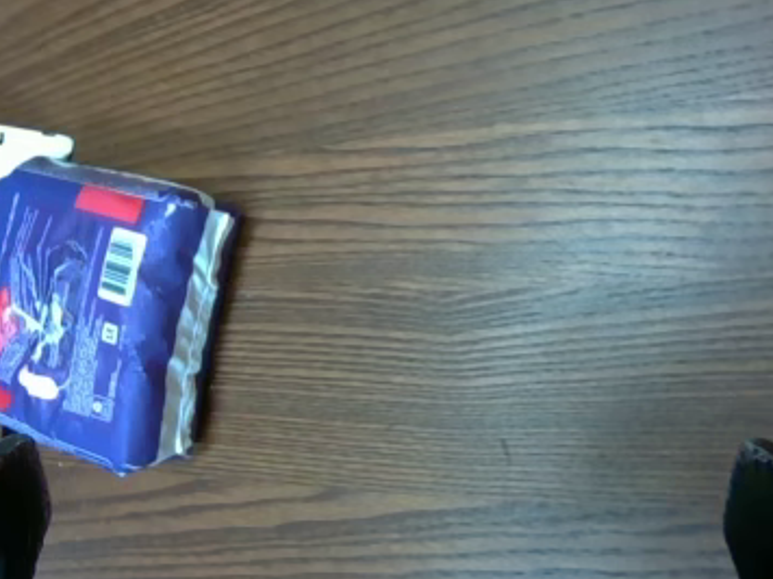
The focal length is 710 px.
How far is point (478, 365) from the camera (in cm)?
31.0
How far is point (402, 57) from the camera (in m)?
0.336
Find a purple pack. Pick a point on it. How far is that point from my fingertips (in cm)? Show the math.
Where the fingertips would meet: pixel (380, 476), depth ≈ 9.5 cm
Purple pack: pixel (107, 243), depth ≈ 31.9 cm
Forward = object depth - fingertip depth = 31.9 - 9.5 = 22.4 cm
Right of the fingertips ≈ -12.5 cm
Down from the fingertips ≈ -2.3 cm
Straight-line distance = √(forward² + right² + down²) = √(22.4² + (-12.5)² + (-2.3)²) = 25.8 cm
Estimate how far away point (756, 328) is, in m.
0.271
